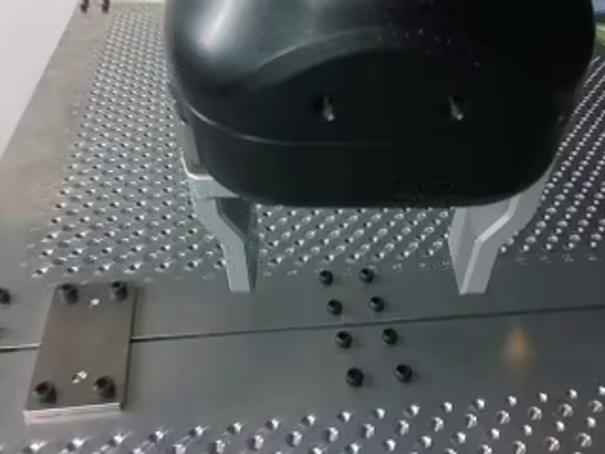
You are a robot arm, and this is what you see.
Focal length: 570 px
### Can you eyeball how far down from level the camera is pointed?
36°

